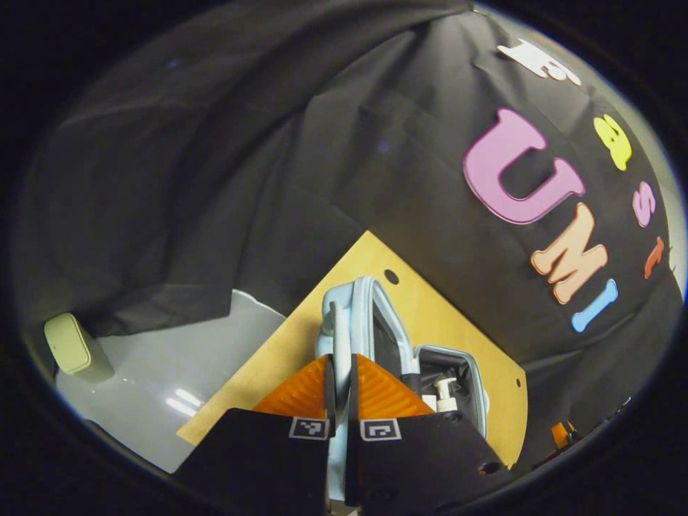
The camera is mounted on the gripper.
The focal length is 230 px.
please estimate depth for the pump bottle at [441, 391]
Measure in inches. 14.2
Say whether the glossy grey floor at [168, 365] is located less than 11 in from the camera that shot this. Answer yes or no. No.
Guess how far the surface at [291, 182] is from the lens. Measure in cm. 63.0
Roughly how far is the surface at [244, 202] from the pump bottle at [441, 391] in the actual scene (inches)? 28.3
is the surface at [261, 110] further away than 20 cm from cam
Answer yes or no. Yes.
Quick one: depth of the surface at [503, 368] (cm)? 61.3
